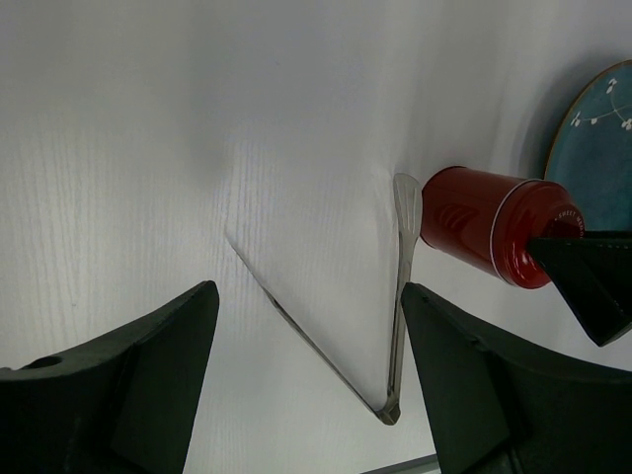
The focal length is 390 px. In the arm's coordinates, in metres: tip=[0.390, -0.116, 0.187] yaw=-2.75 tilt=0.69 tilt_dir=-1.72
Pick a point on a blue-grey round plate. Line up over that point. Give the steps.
Blue-grey round plate: at (591, 152)
Going straight down, the gripper lands at: (228, 206)
Offset right in the picture ≈ 0.405 m
Offset up in the picture ≈ 0.037 m
Picture right, in the arm's axes = (cos(yaw), sin(yaw)) = (cos(-2.75), sin(-2.75)) = (-0.924, -0.382)
Picture up, in the arm's axes = (-sin(yaw), cos(yaw)) = (0.382, -0.924)
Move = offset right * picture right + offset up * picture up = 0.405 * (-0.924, -0.382) + 0.037 * (0.382, -0.924) = (-0.360, -0.189) m
Target = tip + move = (0.390, -0.116) + (-0.360, -0.189) = (0.030, -0.305) m
Distance to move = sqrt((-0.360)^2 + (-0.189)^2) = 0.407 m
Lined up already (within 0.02 m)? 0.407 >= 0.02, so no
